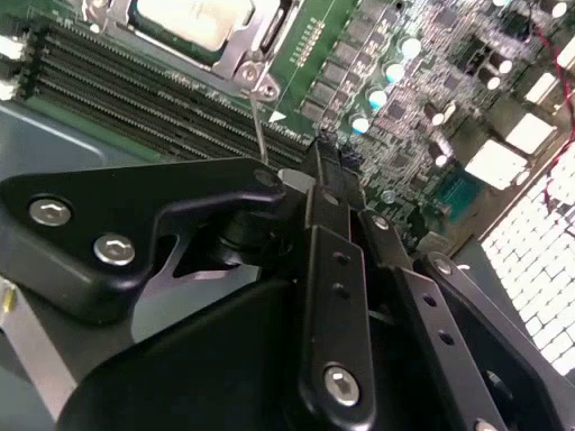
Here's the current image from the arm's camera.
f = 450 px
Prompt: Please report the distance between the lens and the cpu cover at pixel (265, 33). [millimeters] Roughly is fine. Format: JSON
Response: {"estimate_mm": 188}

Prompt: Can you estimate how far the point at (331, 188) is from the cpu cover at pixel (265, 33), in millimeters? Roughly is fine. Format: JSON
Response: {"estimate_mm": 96}

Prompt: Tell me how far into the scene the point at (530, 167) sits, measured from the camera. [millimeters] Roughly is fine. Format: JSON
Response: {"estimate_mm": 193}

